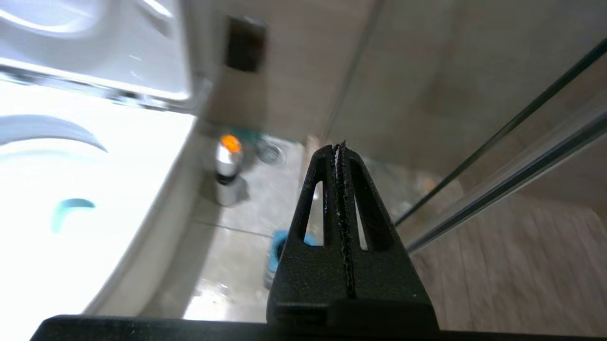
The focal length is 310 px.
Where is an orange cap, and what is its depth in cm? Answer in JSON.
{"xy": [230, 142], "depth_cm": 70.3}
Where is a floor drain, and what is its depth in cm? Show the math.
Position in the image: (271, 154)
Opposite edges: (257, 148), (283, 160)
Size in the image = √((283 − 257)² + (160 − 148)²) = 29 px
Real size ≈ 9.5 cm
Depth = focal length × real size / size in the image = 310 × 9.5 / 29 = 101.6 cm
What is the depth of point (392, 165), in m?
1.104
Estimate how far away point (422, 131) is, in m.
0.950
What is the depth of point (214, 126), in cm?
104.8
